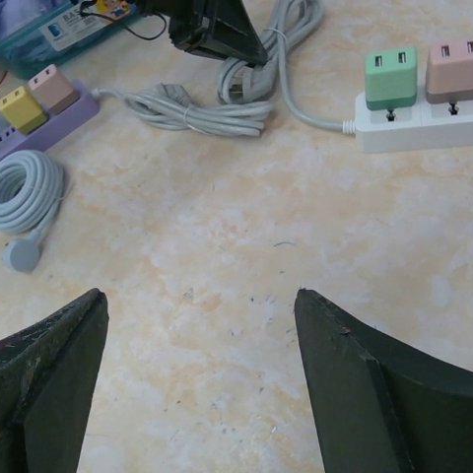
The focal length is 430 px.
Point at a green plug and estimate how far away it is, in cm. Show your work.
Position in the image: (393, 63)
Edge pixels: (391, 49), (391, 108)
Size in the image = 108 - 49 = 59 px
Real size: about 5.0 cm
Distance = focal length * real size / size in the image = 430 * 5.0 / 59 = 36.4 cm
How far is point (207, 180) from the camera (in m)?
0.455
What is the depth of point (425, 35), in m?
0.445
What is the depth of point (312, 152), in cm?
42.5
